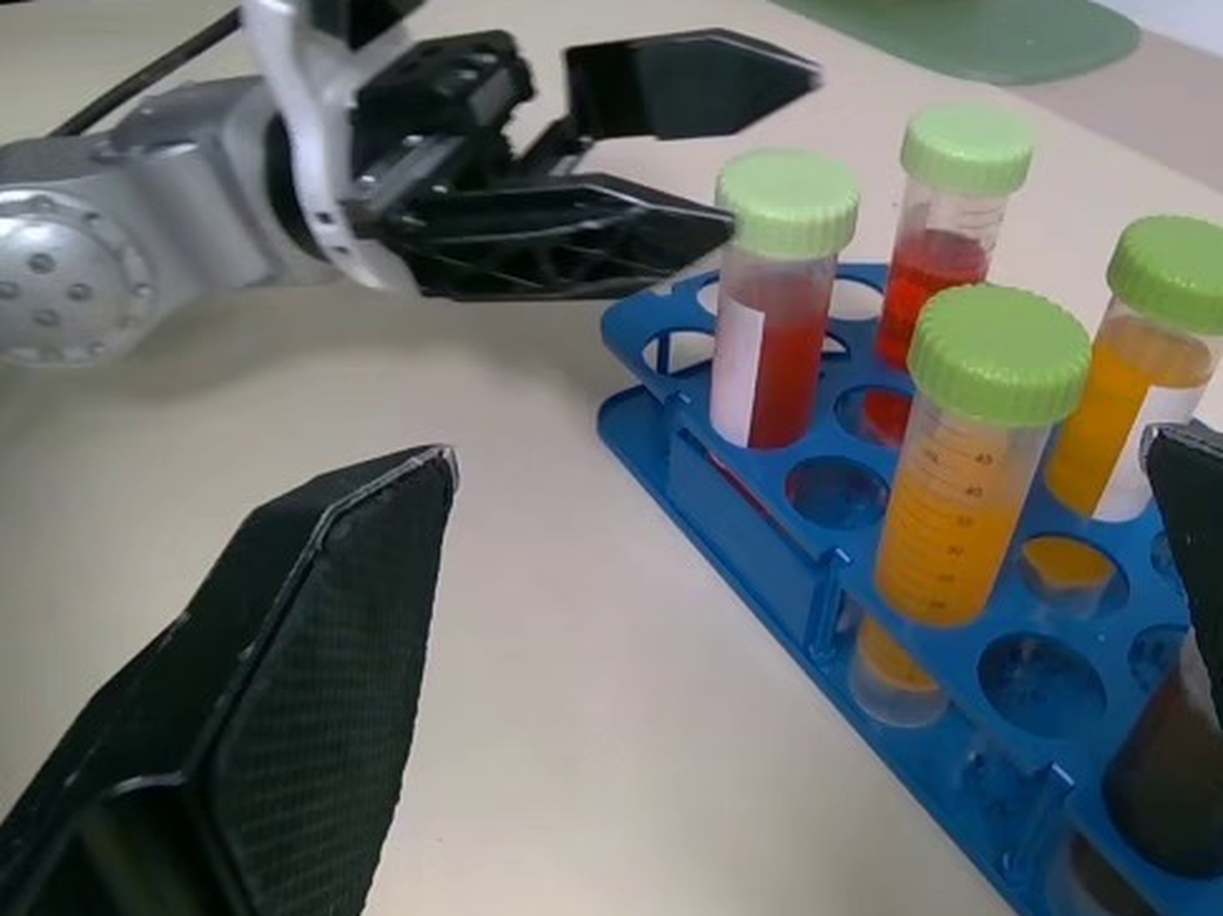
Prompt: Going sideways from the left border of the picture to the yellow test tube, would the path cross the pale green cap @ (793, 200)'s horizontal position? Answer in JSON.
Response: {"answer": "yes"}

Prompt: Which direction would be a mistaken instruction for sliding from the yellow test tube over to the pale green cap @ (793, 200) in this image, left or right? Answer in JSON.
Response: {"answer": "right"}

